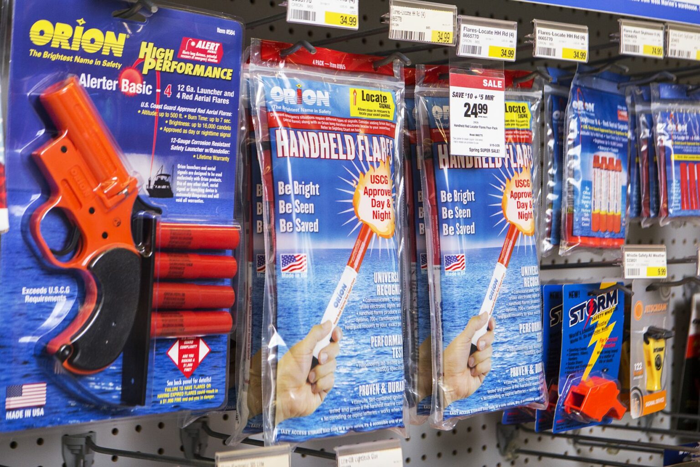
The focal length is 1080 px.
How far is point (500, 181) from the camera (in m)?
0.901
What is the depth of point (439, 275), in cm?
86.7
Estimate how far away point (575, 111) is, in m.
0.977
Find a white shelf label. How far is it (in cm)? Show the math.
Position in the image: (476, 116)
Edge pixels: (475, 75), (479, 156)
Size in the image = √((479 - 475)² + (156 - 75)²) = 81 px
Actual size ≈ 6.5 cm
Distance = focal length × actual size / size in the image = 1080 × 6.5 / 81 = 86.7 cm
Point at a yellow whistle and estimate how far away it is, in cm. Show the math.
Position in the image: (655, 355)
Edge pixels: (651, 392), (657, 328)
Size in the image = √((657 - 651)² + (392 - 328)²) = 64 px
Actual size ≈ 6.3 cm
Distance = focal length × actual size / size in the image = 1080 × 6.3 / 64 = 106.3 cm
